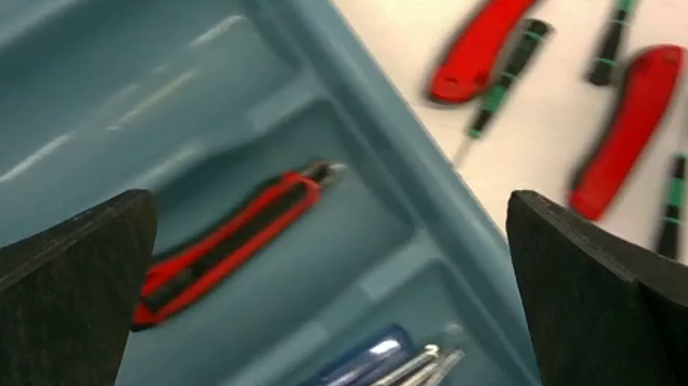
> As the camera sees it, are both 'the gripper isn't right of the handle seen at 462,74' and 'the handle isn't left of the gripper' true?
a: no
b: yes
b
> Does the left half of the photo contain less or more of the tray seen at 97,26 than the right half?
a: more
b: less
a
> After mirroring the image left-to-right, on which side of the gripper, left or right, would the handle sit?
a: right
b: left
b
